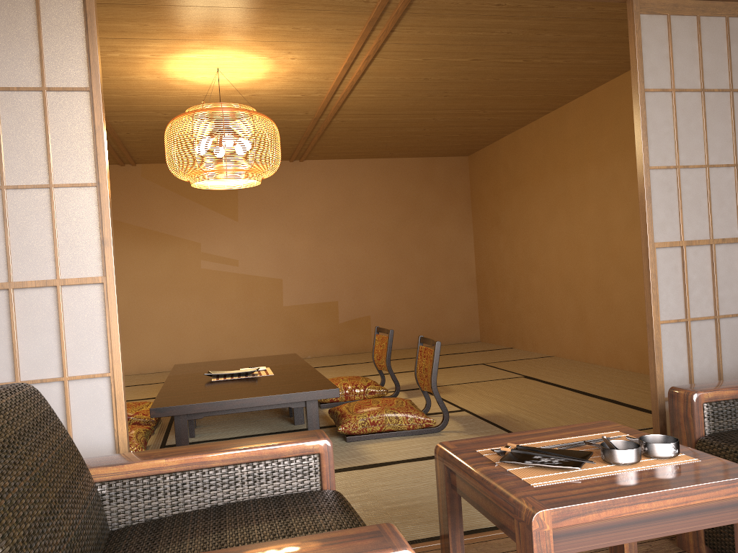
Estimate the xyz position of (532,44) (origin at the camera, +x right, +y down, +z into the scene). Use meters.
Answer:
(1.14, -1.71, 4.45)

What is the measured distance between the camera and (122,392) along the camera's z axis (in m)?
1.98

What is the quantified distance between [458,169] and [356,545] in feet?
25.9

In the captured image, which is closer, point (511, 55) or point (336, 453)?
point (336, 453)

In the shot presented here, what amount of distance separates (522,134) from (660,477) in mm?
6217

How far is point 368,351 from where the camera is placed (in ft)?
27.1

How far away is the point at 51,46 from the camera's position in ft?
8.51

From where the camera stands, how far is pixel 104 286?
197cm

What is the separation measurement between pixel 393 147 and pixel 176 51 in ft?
12.7

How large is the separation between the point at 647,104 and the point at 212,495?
303 cm

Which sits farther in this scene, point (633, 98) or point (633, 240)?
point (633, 240)

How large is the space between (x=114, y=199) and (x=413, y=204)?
12.1ft

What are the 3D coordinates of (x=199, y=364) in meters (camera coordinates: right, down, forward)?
(-1.35, 0.60, 5.09)

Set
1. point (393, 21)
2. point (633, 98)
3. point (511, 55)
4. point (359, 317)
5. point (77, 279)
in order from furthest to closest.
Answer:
point (359, 317), point (511, 55), point (393, 21), point (633, 98), point (77, 279)

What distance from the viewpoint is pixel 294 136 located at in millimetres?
6738

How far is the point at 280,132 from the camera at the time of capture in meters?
6.51

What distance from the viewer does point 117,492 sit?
158 cm

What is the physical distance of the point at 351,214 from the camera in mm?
8206

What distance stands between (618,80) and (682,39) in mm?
1589

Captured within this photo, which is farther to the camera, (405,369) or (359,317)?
(359,317)

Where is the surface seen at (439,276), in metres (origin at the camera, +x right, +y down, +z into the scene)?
(0.93, -0.16, 8.49)

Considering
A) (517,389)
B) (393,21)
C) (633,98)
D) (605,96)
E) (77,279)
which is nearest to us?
(77,279)

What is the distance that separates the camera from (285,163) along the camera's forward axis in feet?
26.3
